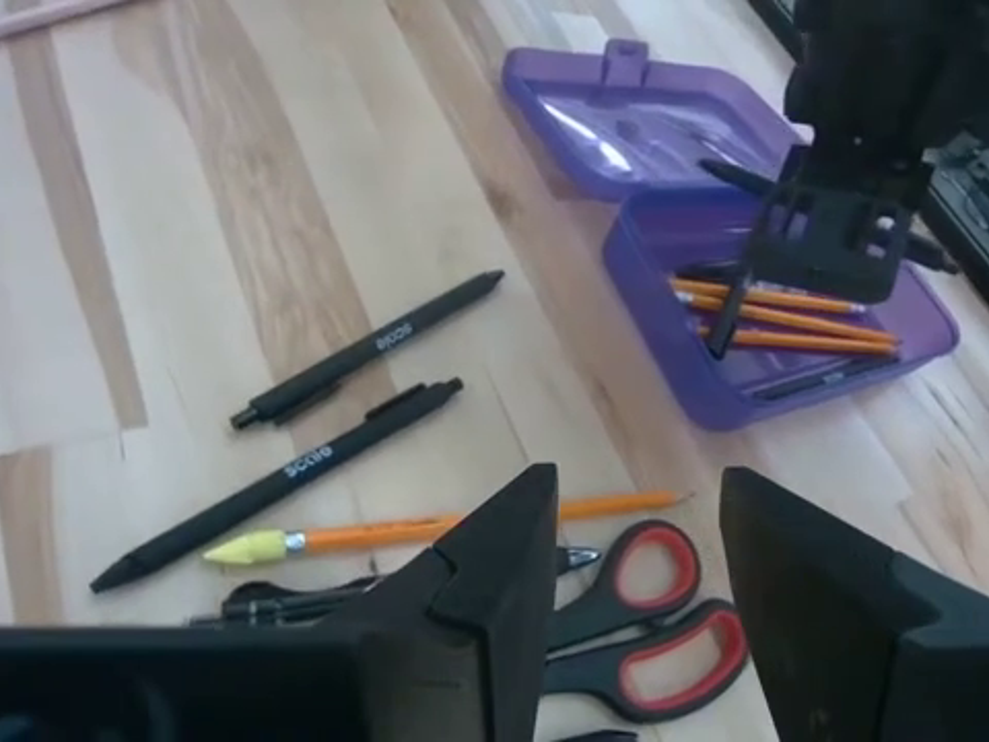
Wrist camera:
the on-screen vertical direction for getting the scissors near <592, 670> to the black pen near <423, 398> is up
The horizontal direction the scissors near <592, 670> must move in the image to reach the black pen near <423, 398> is left.
The sideways direction that takes the gripper away from the orange pencil near <707, 289> is left.
the depth move for the orange pencil near <707, 289> to reach the scissors near <592, 670>, relative to the camera, is closer
